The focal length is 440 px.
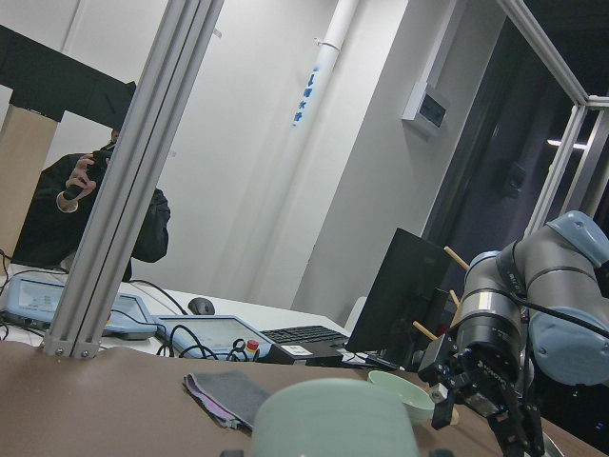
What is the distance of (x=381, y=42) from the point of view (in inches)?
102.75

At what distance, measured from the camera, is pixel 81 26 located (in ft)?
7.315

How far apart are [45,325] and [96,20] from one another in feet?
6.407

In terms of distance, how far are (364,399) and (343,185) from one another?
2.501m

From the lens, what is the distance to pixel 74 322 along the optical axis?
0.600 m

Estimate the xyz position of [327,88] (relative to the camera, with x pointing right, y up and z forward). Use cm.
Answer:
(14.5, 90.8, 281.1)

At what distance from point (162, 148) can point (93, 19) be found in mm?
2106

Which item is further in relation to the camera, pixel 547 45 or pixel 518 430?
pixel 547 45

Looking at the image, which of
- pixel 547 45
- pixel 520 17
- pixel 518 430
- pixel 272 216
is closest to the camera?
pixel 518 430

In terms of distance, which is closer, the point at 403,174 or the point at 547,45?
the point at 547,45

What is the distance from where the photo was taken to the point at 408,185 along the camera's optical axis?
300.7 cm

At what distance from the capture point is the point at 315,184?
8.916 ft

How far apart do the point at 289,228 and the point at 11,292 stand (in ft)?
6.325

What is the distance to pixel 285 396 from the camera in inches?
6.16

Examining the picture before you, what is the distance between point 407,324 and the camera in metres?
1.259

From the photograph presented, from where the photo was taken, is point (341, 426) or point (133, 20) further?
point (133, 20)

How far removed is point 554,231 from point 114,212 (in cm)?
59.0

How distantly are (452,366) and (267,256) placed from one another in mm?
2377

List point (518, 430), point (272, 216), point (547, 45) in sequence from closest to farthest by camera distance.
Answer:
point (518, 430)
point (547, 45)
point (272, 216)

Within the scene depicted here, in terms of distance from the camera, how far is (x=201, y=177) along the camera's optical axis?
9.334 feet

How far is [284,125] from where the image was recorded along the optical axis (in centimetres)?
301.6

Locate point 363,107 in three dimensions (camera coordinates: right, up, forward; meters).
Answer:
(0.344, 0.724, 2.586)

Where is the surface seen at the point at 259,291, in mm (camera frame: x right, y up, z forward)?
(-293, -389, 2837)
